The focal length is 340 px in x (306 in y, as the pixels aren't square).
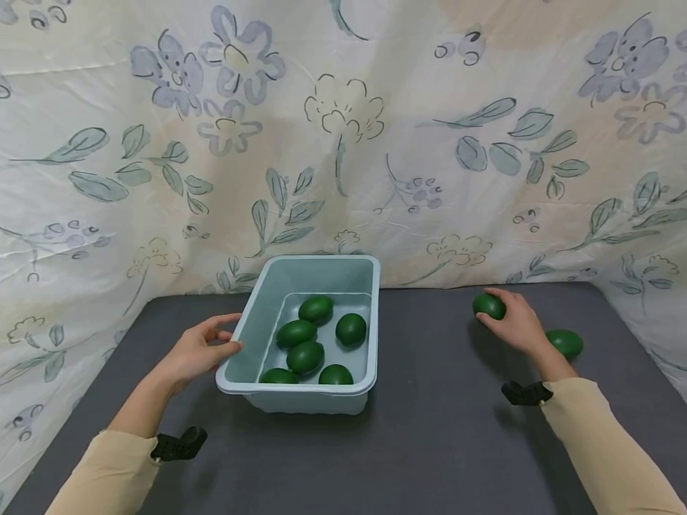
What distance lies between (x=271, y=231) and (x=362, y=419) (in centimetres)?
38.2

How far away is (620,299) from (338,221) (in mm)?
597

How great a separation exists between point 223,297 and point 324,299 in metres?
0.271

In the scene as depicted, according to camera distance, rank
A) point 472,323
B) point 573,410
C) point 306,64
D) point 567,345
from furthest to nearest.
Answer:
1. point 472,323
2. point 567,345
3. point 306,64
4. point 573,410

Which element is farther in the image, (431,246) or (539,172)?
(431,246)

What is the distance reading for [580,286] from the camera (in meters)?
0.713

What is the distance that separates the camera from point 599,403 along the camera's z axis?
0.372m

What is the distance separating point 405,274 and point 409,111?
358 millimetres

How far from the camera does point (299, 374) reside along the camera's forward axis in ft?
1.892

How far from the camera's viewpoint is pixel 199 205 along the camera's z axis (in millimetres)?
574

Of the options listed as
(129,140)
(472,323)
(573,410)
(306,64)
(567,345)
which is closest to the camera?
(573,410)

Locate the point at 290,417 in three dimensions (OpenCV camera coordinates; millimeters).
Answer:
(-84, 285, 548)

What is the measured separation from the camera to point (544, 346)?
0.450 metres

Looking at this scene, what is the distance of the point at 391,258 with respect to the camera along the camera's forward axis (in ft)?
2.182

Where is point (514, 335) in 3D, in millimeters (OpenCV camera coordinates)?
(254, 129, 479)

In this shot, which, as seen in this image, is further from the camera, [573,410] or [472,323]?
[472,323]

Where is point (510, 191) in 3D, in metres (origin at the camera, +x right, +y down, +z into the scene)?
(0.277, -0.121, 0.536)

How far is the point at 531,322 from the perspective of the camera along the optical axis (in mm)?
478

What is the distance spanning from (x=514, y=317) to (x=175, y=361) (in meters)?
0.472

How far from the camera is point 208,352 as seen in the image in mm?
451

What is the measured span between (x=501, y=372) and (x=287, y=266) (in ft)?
1.441

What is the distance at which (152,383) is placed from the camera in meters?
0.396
